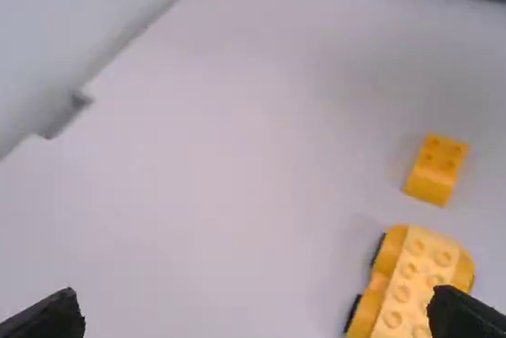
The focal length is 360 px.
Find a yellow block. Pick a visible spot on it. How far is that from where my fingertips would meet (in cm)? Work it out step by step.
Where the fingertips would meet: at (256, 307), depth ≈ 9.5 cm
Yellow block: at (431, 180), depth ≈ 27.1 cm
Forward = object depth - fingertip depth = 27.1 - 9.5 = 17.6 cm
Right of the fingertips ≈ 13.4 cm
Down from the fingertips ≈ -3.2 cm
Total distance = sqrt(forward^2 + right^2 + down^2) = sqrt(17.6^2 + 13.4^2 + (-3.2)^2) = 22.4 cm
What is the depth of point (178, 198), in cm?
31.2
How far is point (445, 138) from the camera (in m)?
0.29
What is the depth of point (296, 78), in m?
0.38
